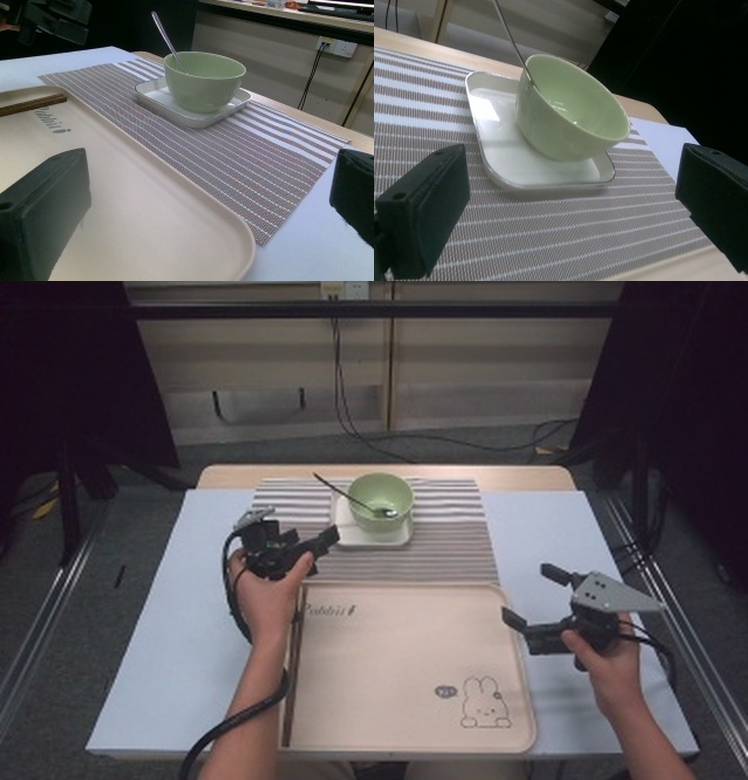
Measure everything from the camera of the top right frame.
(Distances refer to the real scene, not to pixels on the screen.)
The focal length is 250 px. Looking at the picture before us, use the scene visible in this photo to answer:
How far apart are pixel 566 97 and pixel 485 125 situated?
0.103 meters

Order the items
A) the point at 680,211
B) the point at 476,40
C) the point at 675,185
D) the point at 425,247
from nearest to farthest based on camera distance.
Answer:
the point at 425,247, the point at 680,211, the point at 675,185, the point at 476,40

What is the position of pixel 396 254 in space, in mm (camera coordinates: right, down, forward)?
(-40, 28, 60)

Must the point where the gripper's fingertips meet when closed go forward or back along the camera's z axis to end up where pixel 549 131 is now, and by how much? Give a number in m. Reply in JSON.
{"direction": "forward", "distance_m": 0.105}

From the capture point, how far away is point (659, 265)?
236 millimetres

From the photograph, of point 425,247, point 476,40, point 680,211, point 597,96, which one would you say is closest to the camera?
point 425,247

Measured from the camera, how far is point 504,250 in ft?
0.572

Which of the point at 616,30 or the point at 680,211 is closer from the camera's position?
the point at 680,211

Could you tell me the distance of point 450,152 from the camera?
0.082 metres

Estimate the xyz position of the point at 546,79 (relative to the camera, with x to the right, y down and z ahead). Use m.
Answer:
(-0.016, -0.068, 0.281)

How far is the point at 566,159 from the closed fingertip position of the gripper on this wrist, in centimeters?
13.9

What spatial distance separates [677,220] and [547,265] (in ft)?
0.650

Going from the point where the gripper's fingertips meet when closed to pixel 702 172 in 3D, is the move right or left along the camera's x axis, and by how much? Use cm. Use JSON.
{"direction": "right", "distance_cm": 4.2}

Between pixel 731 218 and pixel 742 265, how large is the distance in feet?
0.040

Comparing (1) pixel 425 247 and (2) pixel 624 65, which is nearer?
(1) pixel 425 247

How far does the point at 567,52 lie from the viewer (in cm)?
176.4

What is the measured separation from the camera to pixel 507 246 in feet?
0.583

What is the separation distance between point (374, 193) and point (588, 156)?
16.9cm

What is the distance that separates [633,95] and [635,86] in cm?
5.3

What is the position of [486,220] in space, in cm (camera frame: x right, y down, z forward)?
(-5.4, 5.9, 18.3)

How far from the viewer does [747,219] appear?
0.069 metres

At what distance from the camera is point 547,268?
182 millimetres

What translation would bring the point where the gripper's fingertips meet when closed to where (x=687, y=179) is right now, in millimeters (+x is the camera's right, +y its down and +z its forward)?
(40, 6, -23)

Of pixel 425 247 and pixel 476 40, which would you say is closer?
pixel 425 247

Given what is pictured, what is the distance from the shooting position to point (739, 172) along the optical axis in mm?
75

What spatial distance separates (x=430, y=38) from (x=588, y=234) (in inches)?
58.15

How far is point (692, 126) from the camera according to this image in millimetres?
1263
